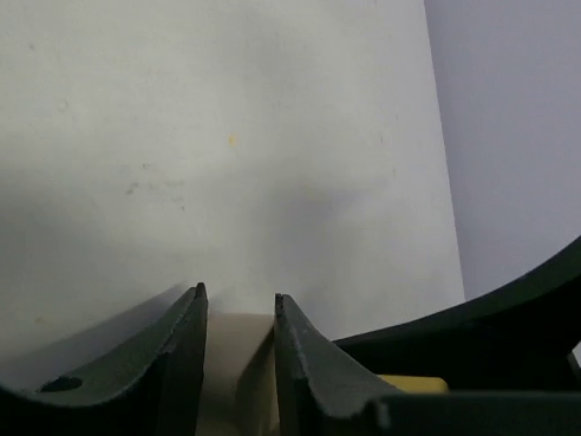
With the gripper as reference, the plug at x=415, y=382 sits to the right.
